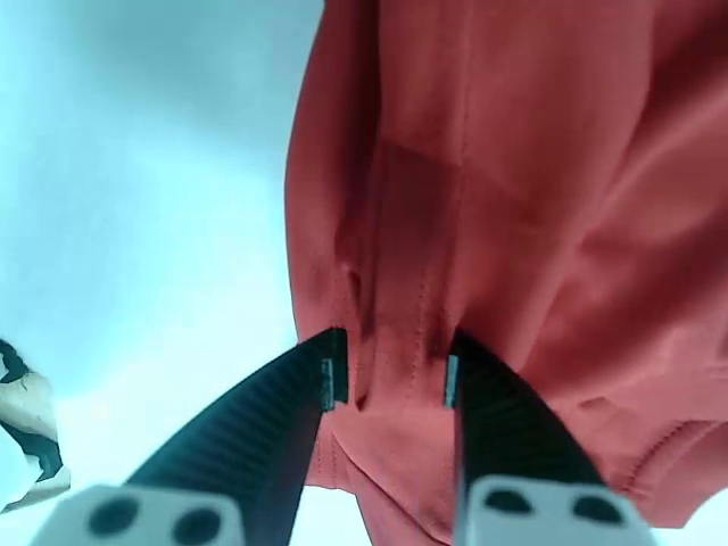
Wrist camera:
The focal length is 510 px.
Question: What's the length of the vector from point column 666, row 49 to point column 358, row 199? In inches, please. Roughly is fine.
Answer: Best guess: 3 inches.

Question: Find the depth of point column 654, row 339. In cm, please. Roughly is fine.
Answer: Depth: 15 centimeters.

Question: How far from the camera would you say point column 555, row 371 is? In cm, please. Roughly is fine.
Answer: Point column 555, row 371 sits about 16 centimeters away.

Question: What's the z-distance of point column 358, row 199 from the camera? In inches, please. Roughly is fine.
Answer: I'd say 6 inches.

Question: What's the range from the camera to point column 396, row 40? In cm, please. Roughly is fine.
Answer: About 12 centimeters.

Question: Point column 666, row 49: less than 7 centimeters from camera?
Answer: no

